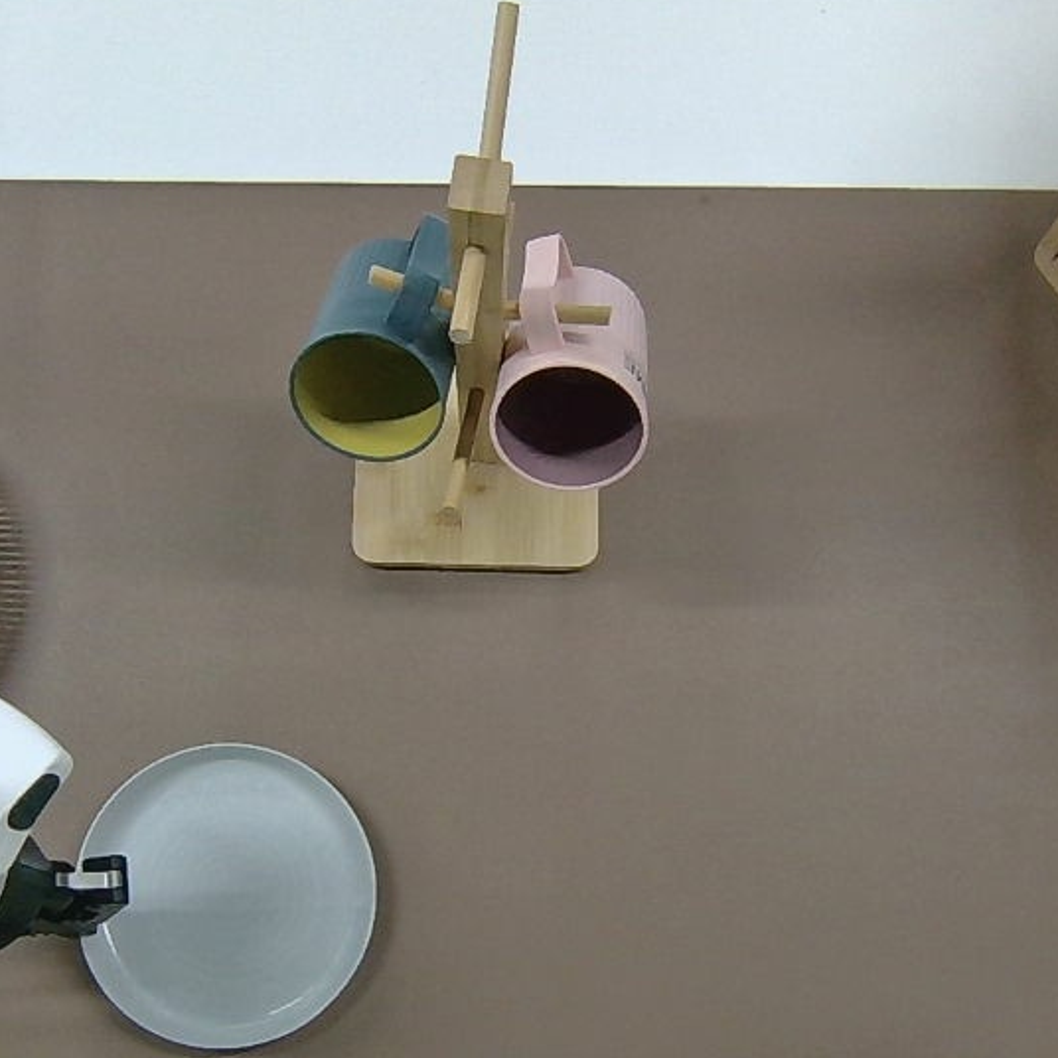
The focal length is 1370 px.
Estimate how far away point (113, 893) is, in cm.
74.7
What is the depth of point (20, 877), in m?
0.685
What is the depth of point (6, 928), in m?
0.689
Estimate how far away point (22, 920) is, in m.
0.697
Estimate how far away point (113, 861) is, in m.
0.751
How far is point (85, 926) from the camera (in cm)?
81.7
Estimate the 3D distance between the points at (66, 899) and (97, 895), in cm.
2.3
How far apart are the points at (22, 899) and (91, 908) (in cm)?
8.9
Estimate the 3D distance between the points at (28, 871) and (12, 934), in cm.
3.4
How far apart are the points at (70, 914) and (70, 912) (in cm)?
0.1
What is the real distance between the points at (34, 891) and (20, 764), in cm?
8.6
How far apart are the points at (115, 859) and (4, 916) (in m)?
0.081
